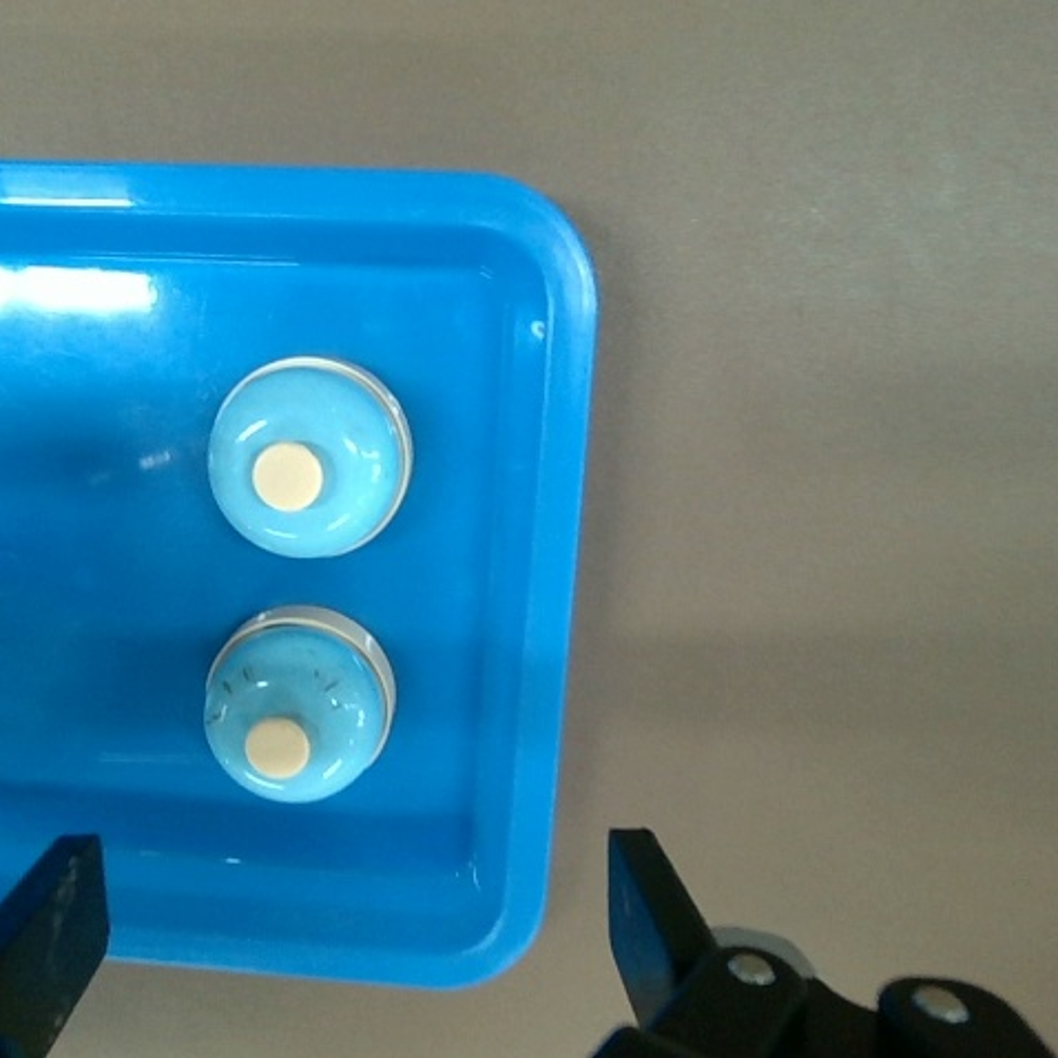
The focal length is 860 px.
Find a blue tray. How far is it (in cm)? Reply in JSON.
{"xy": [21, 569], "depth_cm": 30.1}
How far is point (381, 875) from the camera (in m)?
0.311
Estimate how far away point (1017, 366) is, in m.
0.260
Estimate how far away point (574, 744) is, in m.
0.302
